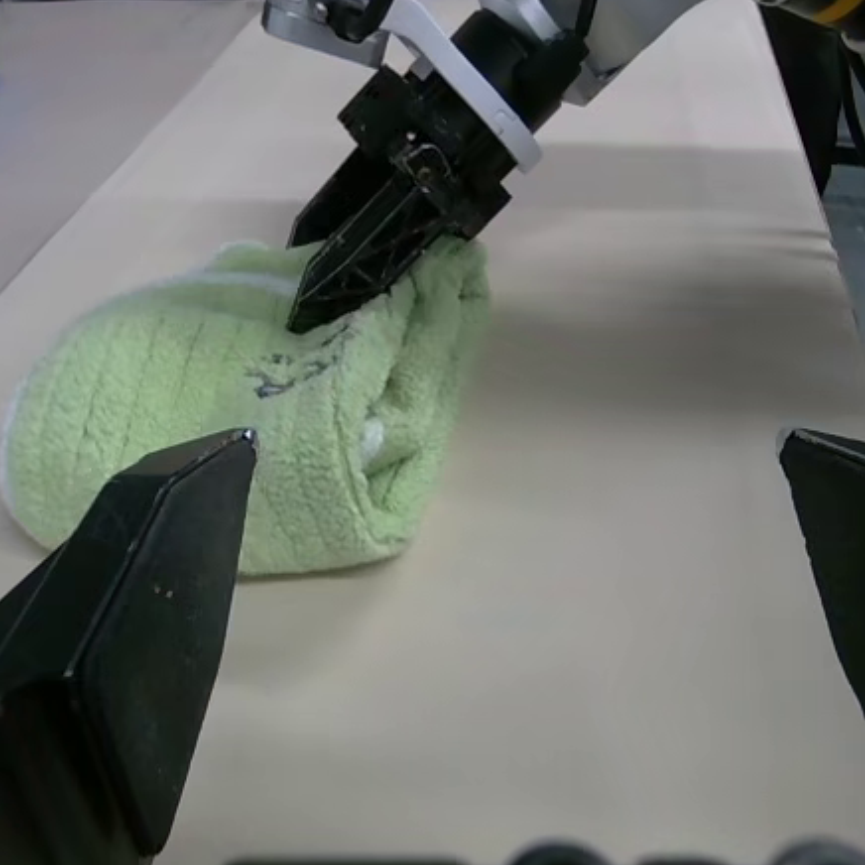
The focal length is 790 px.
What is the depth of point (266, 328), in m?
0.258
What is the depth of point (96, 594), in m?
0.064
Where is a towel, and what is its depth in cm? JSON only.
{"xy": [189, 356], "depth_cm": 24.5}
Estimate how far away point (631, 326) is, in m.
0.323
